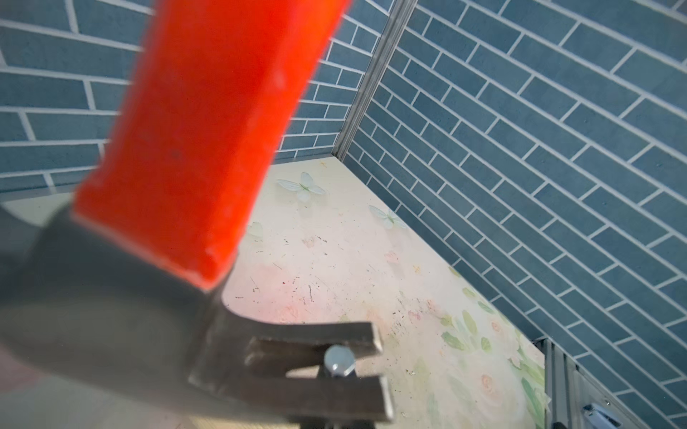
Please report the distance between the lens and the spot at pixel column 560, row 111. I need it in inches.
17.5 in

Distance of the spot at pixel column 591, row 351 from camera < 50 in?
Yep

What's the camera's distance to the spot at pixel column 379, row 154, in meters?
0.695 m

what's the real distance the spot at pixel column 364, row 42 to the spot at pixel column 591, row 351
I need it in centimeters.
83.4 cm

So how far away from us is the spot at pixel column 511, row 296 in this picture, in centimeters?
59.7 cm

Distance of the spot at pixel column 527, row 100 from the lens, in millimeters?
468 mm

